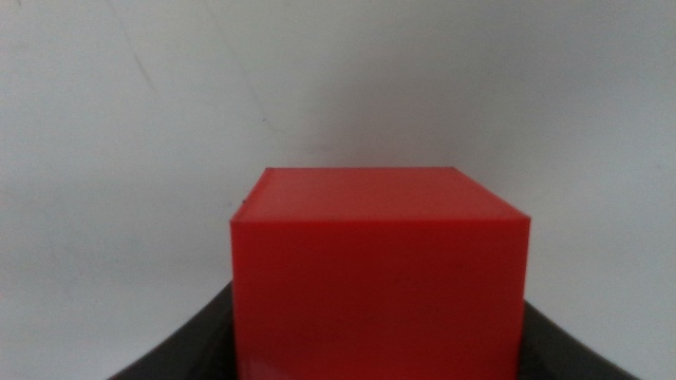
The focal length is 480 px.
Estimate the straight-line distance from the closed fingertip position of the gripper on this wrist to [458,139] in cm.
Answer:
5.9

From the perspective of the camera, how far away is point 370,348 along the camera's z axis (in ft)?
0.30

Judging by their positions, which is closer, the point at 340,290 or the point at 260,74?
the point at 340,290

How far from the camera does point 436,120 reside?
0.14 metres

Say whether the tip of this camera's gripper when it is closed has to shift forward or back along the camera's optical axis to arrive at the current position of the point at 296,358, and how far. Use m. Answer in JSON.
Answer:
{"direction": "back", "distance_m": 0.027}

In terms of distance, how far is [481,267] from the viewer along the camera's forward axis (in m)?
0.09

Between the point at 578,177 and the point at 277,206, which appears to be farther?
the point at 578,177

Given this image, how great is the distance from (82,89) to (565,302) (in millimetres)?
159

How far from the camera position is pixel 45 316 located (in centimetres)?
15.5

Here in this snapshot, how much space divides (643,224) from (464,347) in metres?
0.09

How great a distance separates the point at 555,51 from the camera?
13.5 centimetres

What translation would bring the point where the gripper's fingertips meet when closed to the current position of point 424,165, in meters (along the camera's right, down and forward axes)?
(0.019, -0.039, 0.024)

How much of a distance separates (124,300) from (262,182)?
71 millimetres

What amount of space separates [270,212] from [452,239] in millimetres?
34

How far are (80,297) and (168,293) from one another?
0.092 ft

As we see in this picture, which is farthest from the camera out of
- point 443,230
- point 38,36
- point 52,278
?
point 52,278

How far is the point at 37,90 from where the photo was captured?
0.13 meters

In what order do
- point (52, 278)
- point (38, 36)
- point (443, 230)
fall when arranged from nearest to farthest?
point (443, 230)
point (38, 36)
point (52, 278)

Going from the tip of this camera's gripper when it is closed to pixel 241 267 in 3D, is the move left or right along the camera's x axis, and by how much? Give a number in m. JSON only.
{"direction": "left", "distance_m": 0.024}

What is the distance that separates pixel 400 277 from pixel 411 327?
0.034ft

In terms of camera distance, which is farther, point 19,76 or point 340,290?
point 19,76

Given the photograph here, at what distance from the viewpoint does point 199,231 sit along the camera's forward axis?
14.6 cm

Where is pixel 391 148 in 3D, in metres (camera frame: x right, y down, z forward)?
(0.016, -0.012, 0.141)

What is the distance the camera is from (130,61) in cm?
13.1

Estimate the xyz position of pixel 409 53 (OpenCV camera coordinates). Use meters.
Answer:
(0.020, -0.038, 0.134)

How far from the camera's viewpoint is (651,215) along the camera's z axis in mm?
147

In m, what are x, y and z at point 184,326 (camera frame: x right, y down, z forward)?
(-0.029, 0.026, 0.091)
